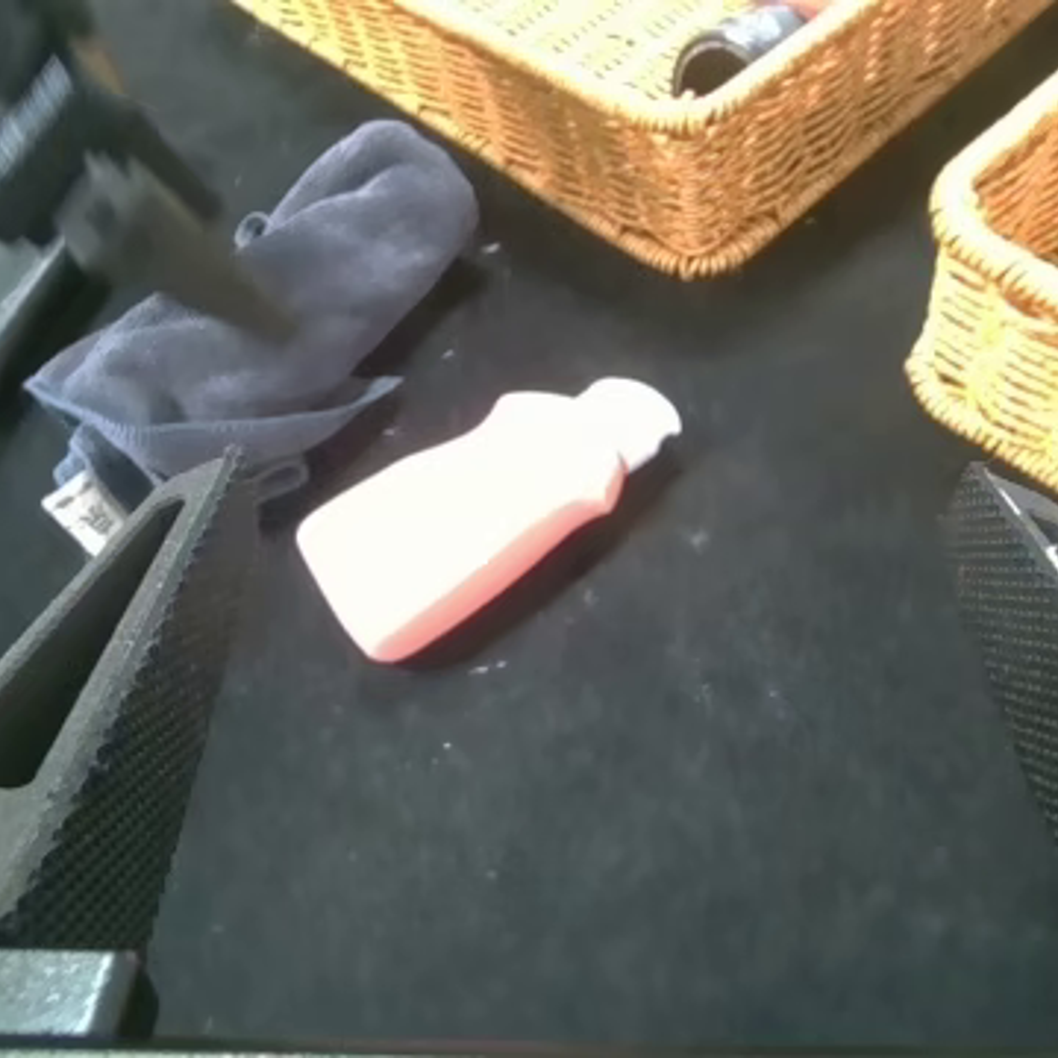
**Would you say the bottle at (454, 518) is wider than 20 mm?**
yes

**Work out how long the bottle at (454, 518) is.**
115 mm

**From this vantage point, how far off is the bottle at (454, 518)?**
275 mm

